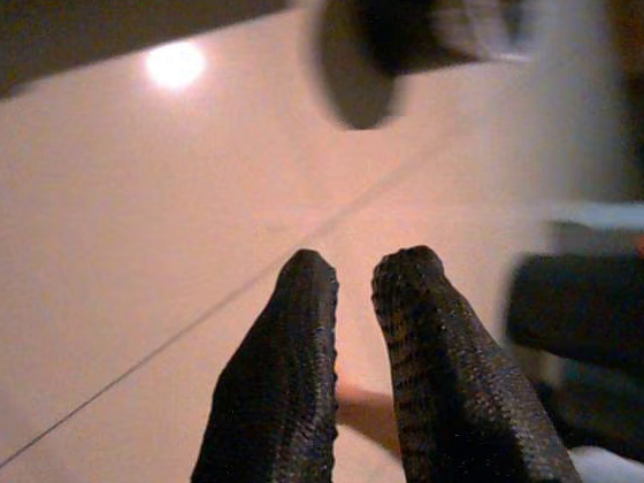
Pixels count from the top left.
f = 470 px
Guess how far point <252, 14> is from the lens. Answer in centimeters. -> 78.8
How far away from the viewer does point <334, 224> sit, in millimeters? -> 901
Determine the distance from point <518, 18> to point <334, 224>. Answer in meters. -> 0.502
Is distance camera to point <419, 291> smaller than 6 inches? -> yes
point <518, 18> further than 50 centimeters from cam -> yes
